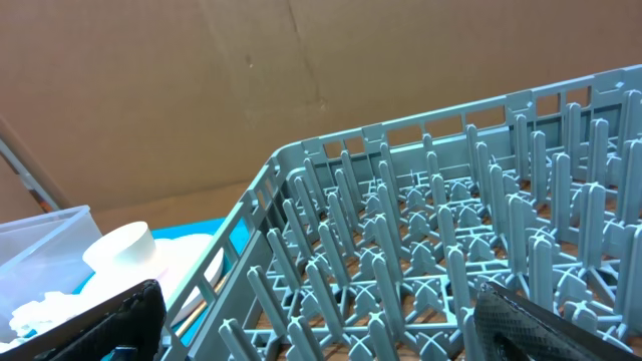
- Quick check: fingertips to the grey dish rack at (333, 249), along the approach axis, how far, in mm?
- 181 mm
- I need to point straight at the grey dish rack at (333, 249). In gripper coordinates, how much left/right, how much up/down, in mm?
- 13 mm right, then 117 mm down
